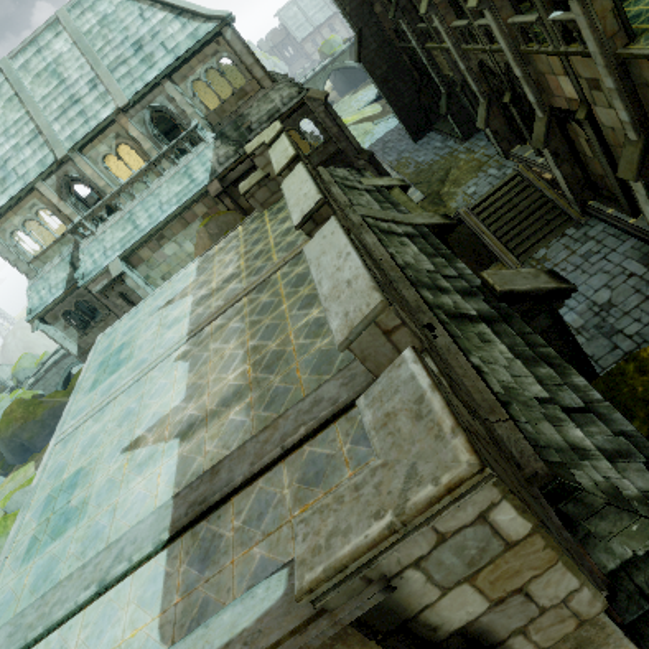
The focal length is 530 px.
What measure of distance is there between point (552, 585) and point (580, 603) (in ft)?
1.22

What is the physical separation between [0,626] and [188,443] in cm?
392

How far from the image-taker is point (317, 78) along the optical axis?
63269mm

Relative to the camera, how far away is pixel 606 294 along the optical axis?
822 inches

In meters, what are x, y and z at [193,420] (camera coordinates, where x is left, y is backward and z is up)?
(2.33, -9.85, -1.66)

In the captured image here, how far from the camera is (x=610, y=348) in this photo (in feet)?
63.0

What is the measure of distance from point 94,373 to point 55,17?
24.8 m

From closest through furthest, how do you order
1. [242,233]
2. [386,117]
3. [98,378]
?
[98,378] < [242,233] < [386,117]

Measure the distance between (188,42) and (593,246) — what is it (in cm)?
2310

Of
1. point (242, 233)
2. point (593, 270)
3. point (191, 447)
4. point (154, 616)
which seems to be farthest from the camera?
point (593, 270)

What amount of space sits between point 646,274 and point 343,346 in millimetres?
19771

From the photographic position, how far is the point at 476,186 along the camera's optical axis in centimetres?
2892

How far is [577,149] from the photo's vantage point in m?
22.5

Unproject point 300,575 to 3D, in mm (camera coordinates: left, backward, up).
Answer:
(139, -3510, -1538)

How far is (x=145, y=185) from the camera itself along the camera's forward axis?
30.6 m

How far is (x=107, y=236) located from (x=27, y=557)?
2167 centimetres

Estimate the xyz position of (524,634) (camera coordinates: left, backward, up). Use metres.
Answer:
(-1.45, -4.03, -2.21)

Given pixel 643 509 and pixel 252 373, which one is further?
pixel 252 373

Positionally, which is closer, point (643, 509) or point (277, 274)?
point (643, 509)

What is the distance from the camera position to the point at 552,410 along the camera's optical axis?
6.31 m

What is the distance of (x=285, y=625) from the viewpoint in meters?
3.67

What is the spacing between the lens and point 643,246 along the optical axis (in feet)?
69.6

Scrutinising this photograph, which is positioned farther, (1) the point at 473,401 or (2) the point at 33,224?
(2) the point at 33,224
